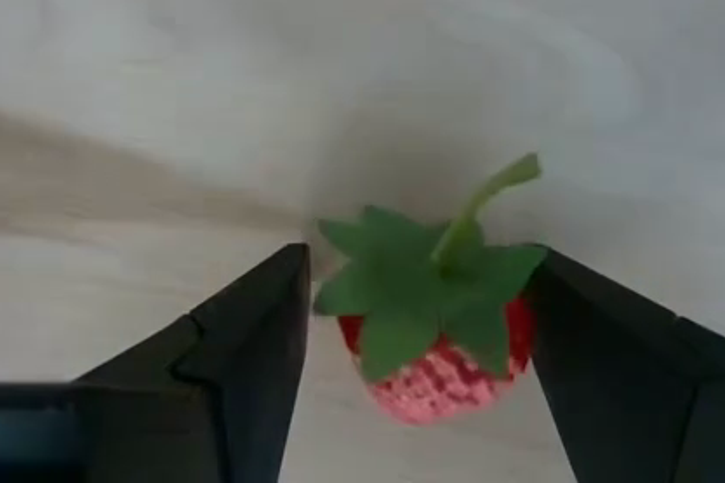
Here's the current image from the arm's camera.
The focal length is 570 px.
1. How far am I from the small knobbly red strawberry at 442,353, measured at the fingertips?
0.7 in
